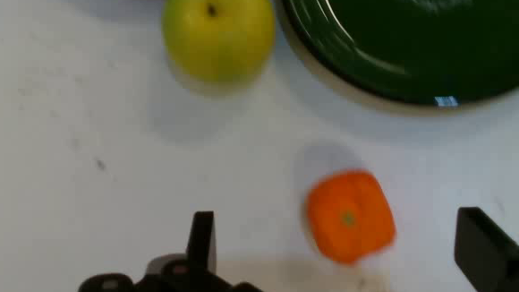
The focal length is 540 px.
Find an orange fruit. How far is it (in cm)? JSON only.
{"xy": [350, 216], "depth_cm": 37.1}
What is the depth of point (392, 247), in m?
0.385
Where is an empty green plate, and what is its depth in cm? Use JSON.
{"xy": [331, 24], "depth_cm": 40.8}
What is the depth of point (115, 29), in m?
0.458
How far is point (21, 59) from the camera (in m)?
0.469
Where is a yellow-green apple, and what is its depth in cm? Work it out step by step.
Pixel: (218, 21)
Edges: (162, 28), (274, 20)
Size in the image = √((274 − 162)² + (28 − 20)²) = 112 px
Physical size ≈ 7.9 cm
Distance from the camera = focal length × physical size / size in the image = 540 × 7.9 / 112 = 38.1 cm
